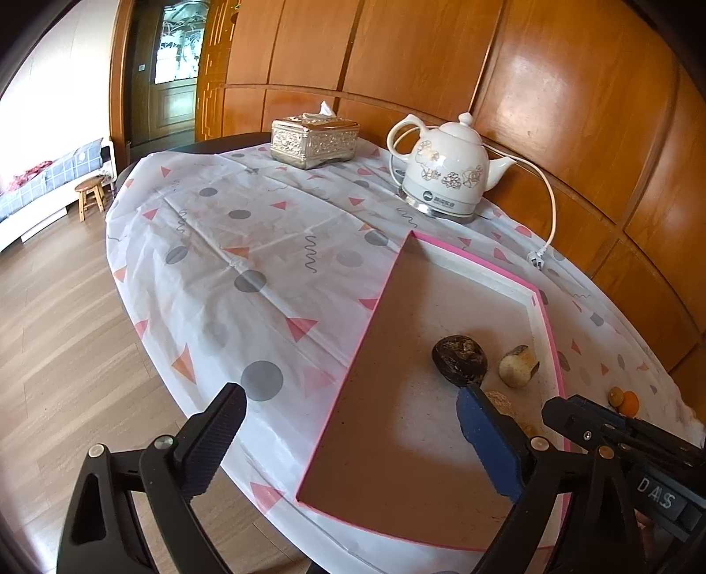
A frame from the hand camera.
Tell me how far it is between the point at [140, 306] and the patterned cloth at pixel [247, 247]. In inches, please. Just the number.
5.2

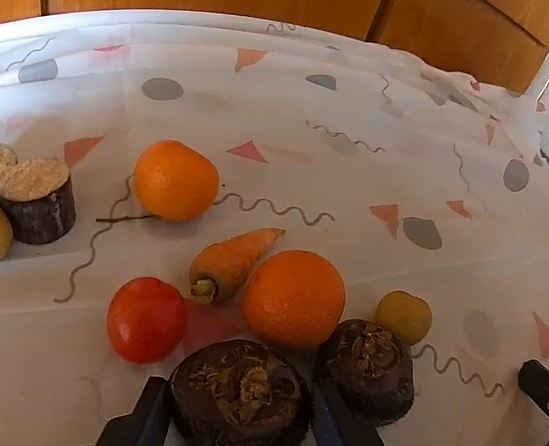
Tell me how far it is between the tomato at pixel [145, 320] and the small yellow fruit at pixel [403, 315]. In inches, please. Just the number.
4.1

